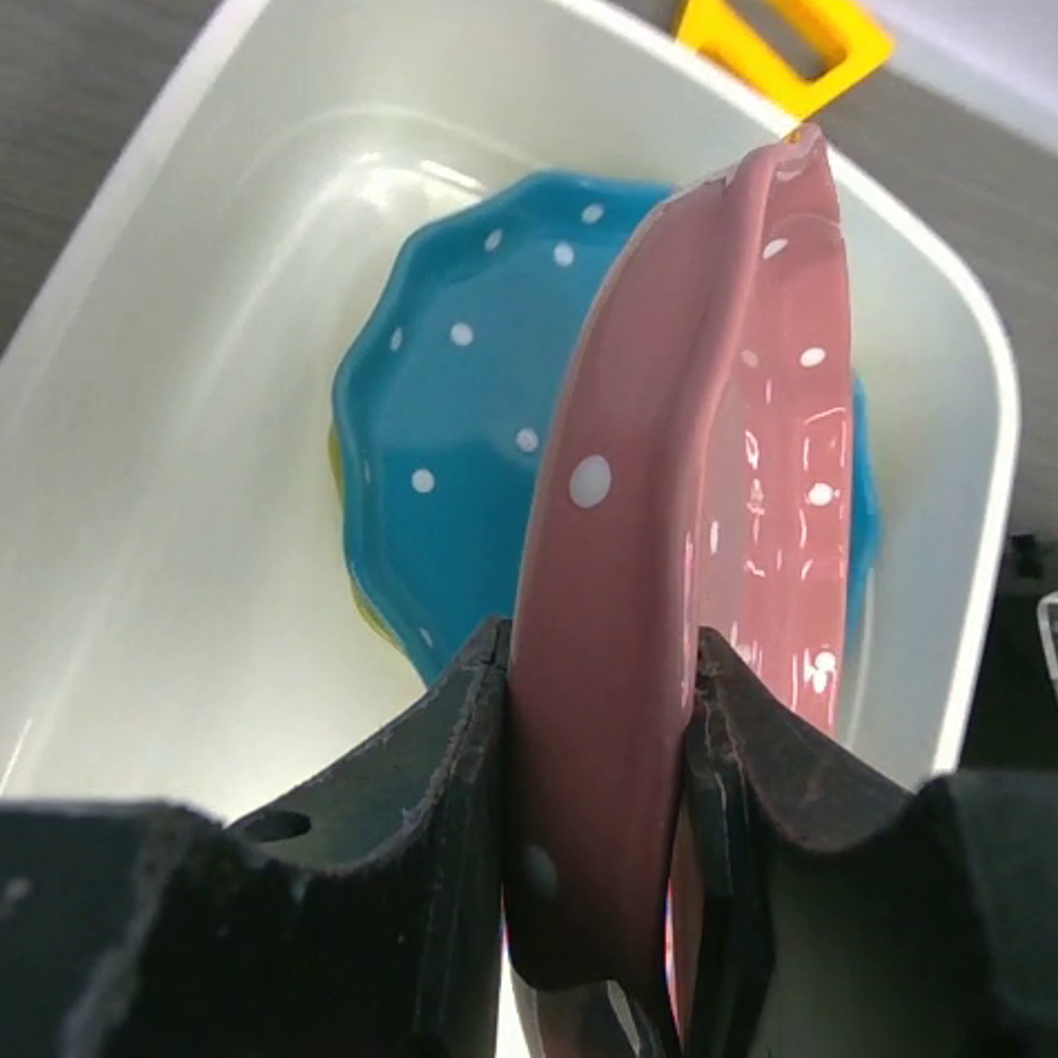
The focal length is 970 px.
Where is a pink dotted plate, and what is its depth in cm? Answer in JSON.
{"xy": [691, 500], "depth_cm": 10.9}
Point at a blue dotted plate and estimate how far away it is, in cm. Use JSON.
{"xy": [455, 361], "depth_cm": 29.6}
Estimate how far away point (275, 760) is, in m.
0.292
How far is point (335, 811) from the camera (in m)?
0.077
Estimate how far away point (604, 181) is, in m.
0.319
